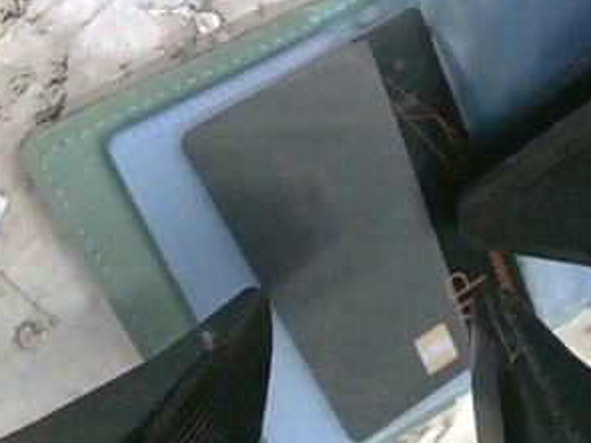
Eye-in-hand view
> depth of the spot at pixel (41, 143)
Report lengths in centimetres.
16.2 cm or so.
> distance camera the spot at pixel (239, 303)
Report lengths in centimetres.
I'd estimate 13.5 cm.
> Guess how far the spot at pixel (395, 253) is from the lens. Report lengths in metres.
Somewhere near 0.188 m.
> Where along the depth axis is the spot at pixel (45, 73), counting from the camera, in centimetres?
About 16.2 cm.
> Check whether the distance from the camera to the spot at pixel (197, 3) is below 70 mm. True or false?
false
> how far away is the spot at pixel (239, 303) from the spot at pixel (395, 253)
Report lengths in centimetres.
6.2 cm or so.
